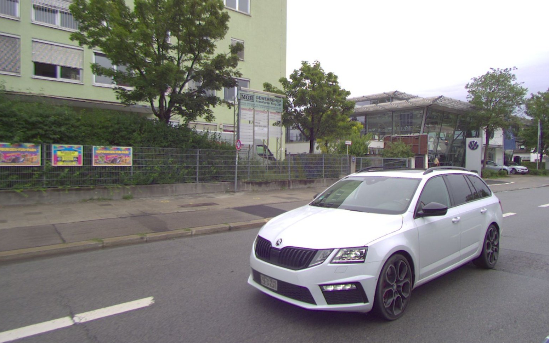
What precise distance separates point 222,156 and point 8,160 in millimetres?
7169

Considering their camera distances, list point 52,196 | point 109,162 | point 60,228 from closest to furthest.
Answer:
1. point 60,228
2. point 52,196
3. point 109,162

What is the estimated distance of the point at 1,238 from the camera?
646 cm

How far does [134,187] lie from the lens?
11.9m

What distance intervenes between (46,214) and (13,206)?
5.70 ft

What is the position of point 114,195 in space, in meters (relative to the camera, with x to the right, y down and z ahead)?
(-5.20, 0.75, 11.49)

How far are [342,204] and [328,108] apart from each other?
13.0 m

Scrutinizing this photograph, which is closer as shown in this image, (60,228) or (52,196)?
(60,228)

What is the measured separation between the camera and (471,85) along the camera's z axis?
3611cm

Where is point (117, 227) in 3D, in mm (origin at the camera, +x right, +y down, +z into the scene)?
(-3432, 1160, 7693)

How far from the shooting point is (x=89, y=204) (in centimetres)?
1031

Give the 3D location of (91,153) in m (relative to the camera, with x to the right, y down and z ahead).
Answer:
(-5.79, -0.55, 11.15)

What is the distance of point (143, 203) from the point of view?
418 inches

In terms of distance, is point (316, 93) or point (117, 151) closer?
point (117, 151)

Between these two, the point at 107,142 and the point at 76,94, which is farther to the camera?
the point at 76,94

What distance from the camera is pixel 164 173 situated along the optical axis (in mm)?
12710

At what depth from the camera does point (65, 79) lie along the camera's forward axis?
18916mm

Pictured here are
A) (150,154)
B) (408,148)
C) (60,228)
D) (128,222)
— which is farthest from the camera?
(408,148)

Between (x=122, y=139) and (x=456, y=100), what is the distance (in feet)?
104

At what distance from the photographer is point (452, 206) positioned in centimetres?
433

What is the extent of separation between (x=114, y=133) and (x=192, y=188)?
3314mm

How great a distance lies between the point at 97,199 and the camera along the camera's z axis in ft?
36.3

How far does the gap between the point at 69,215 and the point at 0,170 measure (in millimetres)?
2977
